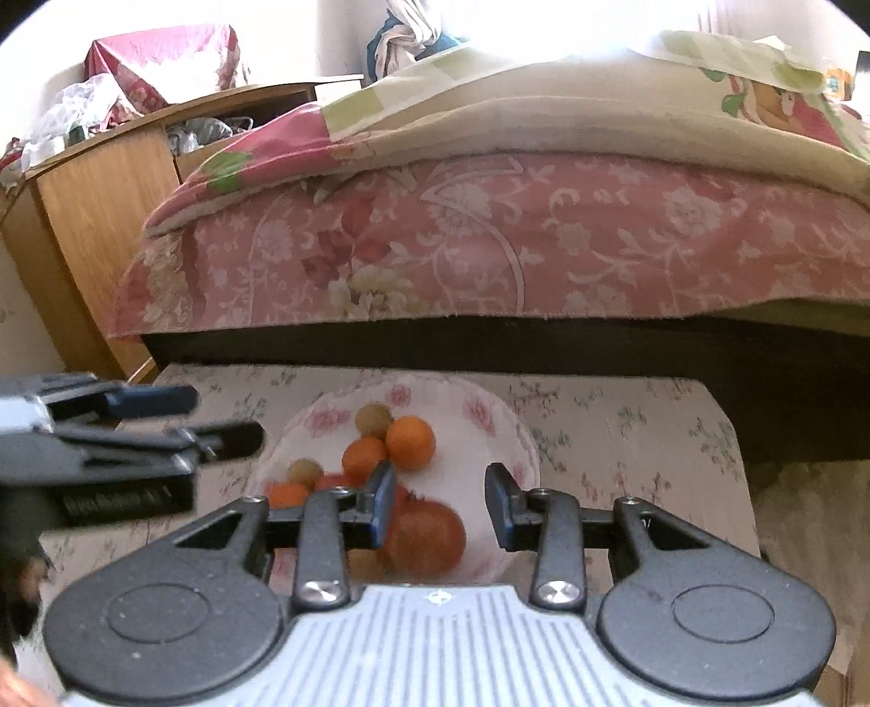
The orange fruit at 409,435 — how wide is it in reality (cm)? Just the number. 3.1
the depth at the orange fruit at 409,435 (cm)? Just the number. 24.8
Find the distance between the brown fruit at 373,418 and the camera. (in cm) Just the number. 27.5
